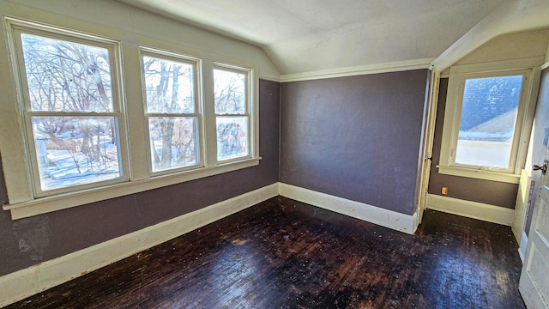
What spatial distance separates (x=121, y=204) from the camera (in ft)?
7.86

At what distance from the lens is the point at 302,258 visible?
8.05 ft

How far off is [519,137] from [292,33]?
317cm

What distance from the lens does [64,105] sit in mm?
2006

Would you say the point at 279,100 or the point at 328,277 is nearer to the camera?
the point at 328,277

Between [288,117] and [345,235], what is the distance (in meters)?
2.12

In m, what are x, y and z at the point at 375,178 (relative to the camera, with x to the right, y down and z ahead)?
(1.41, 0.33, 3.28)

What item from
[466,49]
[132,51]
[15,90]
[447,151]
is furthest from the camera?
[447,151]

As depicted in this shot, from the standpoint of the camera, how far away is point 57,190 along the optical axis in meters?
2.02

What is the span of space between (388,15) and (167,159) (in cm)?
279

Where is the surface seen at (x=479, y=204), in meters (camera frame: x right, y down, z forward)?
(2.93, 0.72, 3.37)

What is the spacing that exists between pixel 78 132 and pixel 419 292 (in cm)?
328

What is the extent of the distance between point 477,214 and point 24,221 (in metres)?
5.17

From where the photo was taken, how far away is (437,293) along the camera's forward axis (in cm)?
198

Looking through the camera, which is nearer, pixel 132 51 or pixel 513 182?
pixel 132 51

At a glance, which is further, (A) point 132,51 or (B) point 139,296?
(A) point 132,51

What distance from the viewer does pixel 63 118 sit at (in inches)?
79.3

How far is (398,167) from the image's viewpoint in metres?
3.08

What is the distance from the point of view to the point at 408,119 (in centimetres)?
293

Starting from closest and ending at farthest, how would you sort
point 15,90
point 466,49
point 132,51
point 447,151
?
1. point 15,90
2. point 132,51
3. point 466,49
4. point 447,151

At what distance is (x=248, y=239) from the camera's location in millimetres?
2838

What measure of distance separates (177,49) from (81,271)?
239 cm

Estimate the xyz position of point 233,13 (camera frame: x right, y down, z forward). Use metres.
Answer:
(-0.41, -1.42, 2.37)
